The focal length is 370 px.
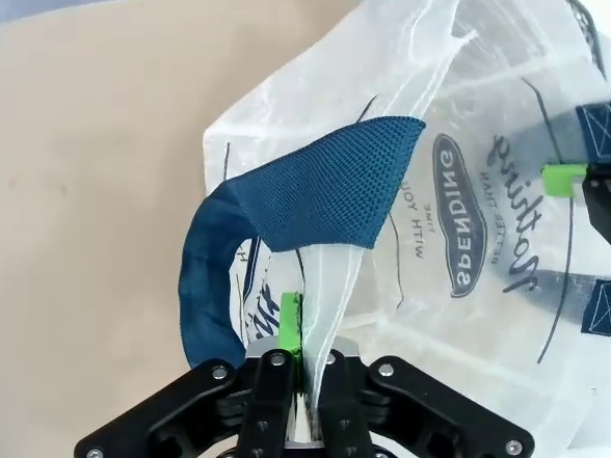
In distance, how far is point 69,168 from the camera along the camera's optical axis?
313 mm

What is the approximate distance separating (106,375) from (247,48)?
0.376m

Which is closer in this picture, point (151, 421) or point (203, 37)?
point (151, 421)

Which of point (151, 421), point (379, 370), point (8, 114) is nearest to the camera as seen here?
point (151, 421)

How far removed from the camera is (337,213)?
11.0cm

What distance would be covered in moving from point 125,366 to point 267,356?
0.306m

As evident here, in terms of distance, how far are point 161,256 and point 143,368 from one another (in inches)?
4.75

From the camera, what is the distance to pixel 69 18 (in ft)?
0.956

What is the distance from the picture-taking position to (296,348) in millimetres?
119

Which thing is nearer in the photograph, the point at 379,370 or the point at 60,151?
the point at 379,370

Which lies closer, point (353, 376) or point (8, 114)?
point (353, 376)

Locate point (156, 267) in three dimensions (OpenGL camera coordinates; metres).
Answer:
(-0.148, -0.037, -0.351)

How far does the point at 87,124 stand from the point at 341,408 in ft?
1.155

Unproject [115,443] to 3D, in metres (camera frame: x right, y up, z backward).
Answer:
(-0.047, -0.052, -0.073)

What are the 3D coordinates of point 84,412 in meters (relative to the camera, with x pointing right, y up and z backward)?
(-0.241, -0.195, -0.322)

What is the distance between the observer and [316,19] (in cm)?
39.2

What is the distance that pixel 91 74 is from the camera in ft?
1.022

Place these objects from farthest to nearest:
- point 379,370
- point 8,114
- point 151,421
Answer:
point 8,114 → point 379,370 → point 151,421

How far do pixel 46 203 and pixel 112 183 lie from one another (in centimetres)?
7.3

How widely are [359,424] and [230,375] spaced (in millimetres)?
42

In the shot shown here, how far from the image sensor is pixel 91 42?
0.307m

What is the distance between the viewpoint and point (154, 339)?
352mm

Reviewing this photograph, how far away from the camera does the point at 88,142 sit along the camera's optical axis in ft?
1.044
